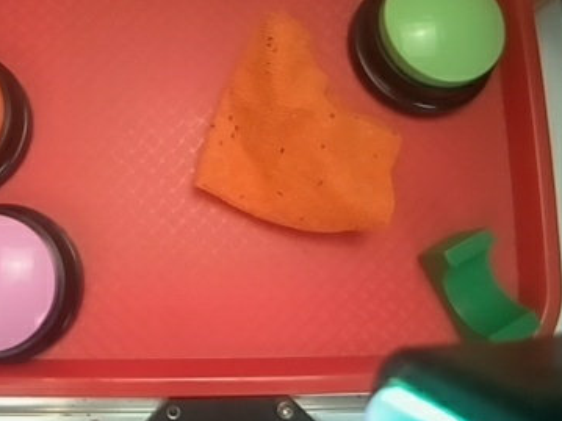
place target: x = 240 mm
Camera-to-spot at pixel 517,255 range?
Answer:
32.5 centimetres
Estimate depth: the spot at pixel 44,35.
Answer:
29.3 centimetres
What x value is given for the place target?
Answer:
240 mm
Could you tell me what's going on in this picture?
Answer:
A red tray seen from above holds a piece of orange cloth, a curved green block and several round, colorful push buttons with black bases.
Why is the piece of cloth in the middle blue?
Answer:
It isn't blue; it's orange.
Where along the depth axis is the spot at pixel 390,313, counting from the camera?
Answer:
30.6 centimetres
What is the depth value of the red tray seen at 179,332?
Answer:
28.1 centimetres
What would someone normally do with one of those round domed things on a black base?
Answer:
Press it, like a push button.
